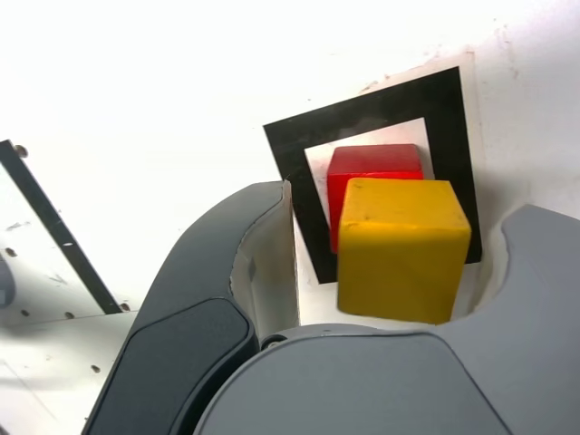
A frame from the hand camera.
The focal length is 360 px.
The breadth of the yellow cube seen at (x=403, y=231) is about 4 cm.
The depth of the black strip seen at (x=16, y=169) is 24 cm.
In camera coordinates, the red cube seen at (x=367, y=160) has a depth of 16 cm.
